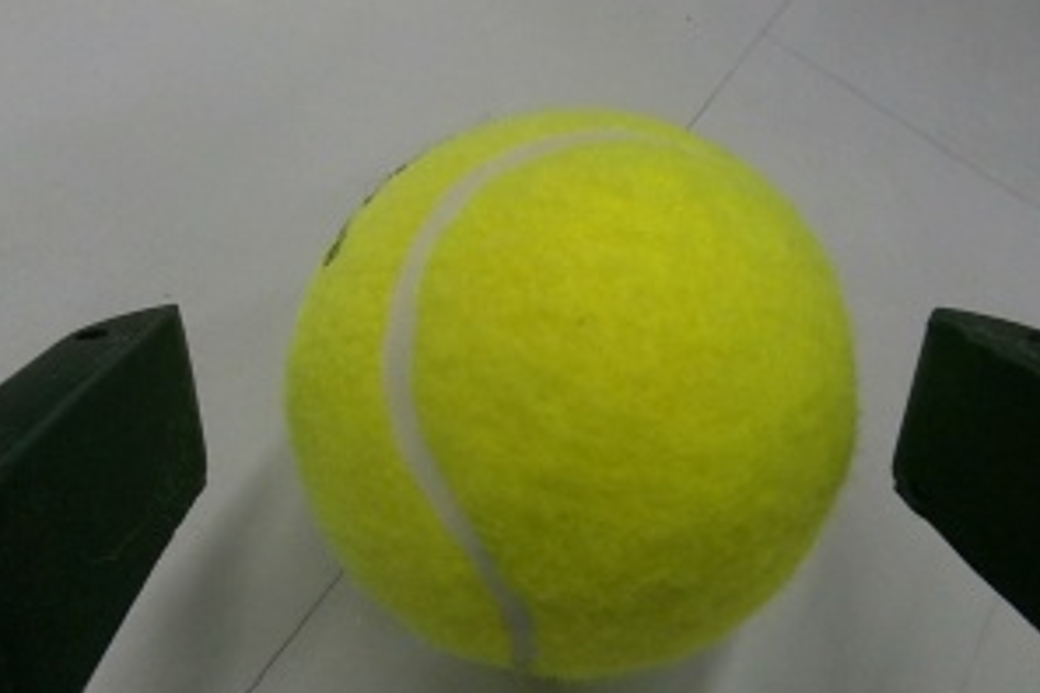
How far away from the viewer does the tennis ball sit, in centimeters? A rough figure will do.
About 6 cm.
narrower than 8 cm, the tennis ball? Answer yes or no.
yes
